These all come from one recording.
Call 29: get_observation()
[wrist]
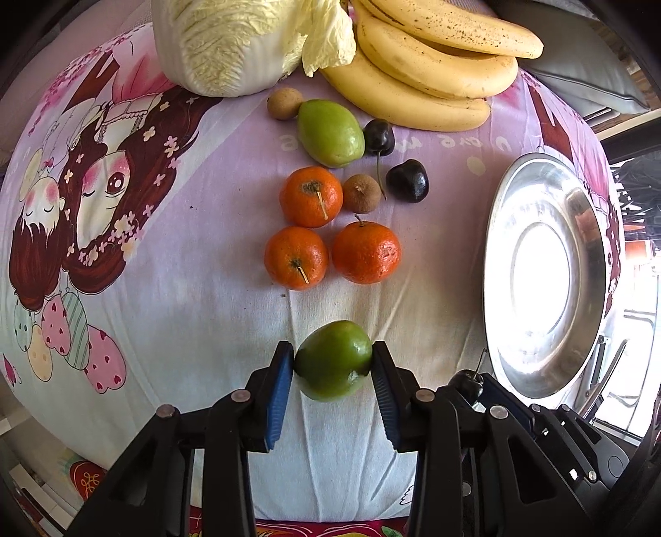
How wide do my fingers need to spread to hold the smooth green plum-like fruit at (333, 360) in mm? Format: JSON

{"answer_mm": 36}

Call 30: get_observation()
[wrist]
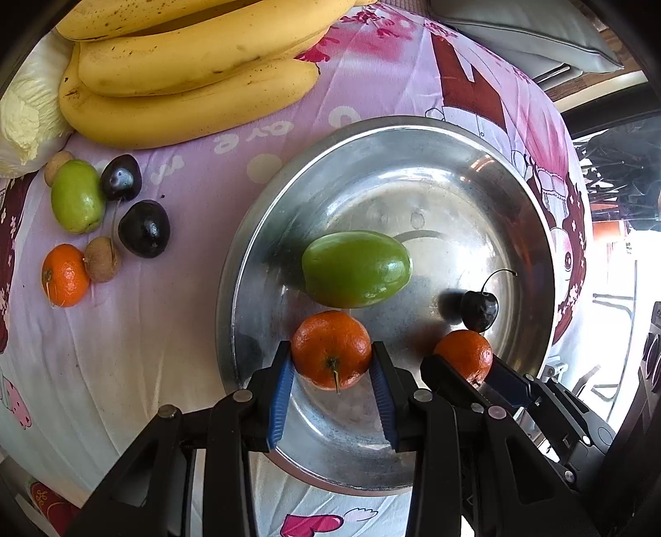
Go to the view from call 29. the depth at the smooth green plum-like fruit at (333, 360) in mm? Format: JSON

{"answer_mm": 103}

